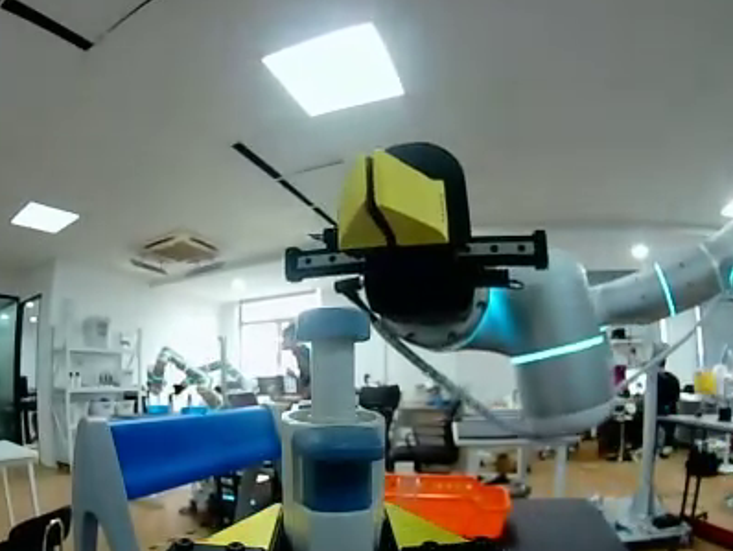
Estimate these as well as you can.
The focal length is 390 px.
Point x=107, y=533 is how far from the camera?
7.8 inches
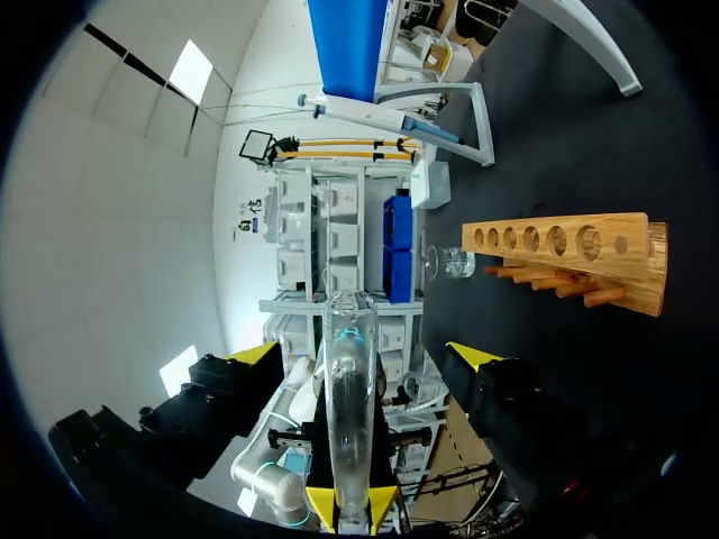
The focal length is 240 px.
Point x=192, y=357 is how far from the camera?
69.5 inches
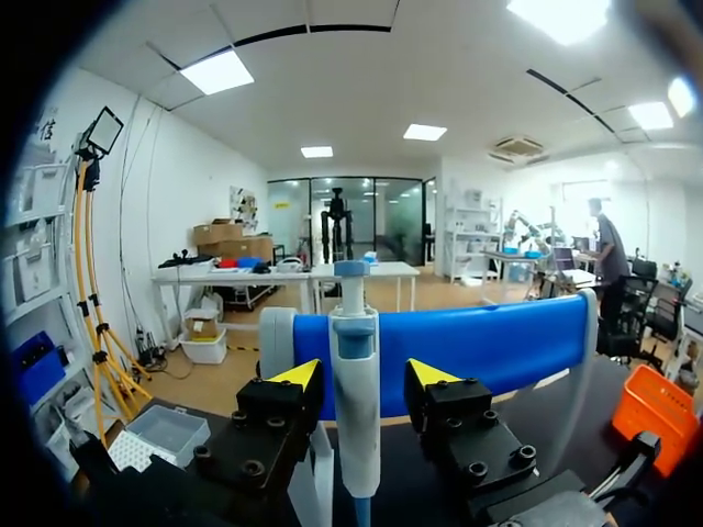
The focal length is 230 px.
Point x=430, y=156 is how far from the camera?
170.1 inches
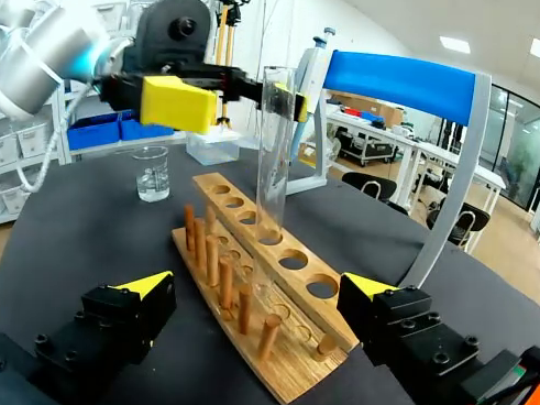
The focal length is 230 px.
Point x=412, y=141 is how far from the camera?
58.9 inches
